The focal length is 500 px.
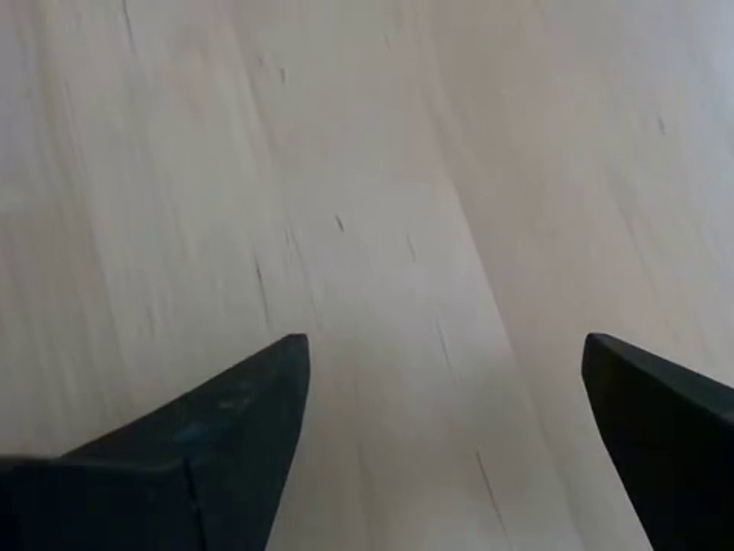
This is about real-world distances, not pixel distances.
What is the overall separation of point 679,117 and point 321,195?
118mm

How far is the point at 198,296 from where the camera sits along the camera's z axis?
131 millimetres

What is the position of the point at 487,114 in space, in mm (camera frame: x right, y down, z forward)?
(36, -49, 148)

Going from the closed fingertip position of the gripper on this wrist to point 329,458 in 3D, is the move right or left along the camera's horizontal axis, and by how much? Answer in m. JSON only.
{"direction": "left", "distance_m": 0.028}

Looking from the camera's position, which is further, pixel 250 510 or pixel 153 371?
pixel 153 371

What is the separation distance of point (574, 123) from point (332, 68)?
0.08m

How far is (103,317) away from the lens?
0.13m

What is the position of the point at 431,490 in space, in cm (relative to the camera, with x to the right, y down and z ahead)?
(1.7, 5.4, 12.4)

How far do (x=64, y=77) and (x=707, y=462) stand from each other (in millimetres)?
171

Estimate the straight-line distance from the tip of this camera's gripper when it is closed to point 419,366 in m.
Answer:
0.02

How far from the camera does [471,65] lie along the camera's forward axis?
151mm

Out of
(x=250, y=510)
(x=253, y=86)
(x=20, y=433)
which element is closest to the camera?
(x=250, y=510)

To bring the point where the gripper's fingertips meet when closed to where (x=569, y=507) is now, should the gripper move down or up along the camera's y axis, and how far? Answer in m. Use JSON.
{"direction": "down", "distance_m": 0.042}

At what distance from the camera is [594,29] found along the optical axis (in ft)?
0.52

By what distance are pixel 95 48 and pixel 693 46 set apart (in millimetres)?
187

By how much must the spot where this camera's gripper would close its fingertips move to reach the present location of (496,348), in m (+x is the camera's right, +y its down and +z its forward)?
(0.016, 0.001, 0.025)

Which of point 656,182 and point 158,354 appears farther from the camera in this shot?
point 656,182

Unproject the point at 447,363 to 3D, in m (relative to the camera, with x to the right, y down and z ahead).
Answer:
(0.022, 0.023, 0.131)

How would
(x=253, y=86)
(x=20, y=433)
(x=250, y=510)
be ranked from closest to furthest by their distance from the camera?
(x=250, y=510) → (x=20, y=433) → (x=253, y=86)

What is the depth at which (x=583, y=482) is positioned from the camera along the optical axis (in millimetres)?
127

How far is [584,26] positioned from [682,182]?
0.198 feet

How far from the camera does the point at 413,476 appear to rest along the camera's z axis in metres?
0.12

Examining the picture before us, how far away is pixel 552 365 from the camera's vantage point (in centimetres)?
13.3

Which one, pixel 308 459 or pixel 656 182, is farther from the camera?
pixel 656 182

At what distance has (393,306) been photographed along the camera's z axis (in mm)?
134

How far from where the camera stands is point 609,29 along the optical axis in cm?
15.8

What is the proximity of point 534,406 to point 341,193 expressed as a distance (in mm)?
78
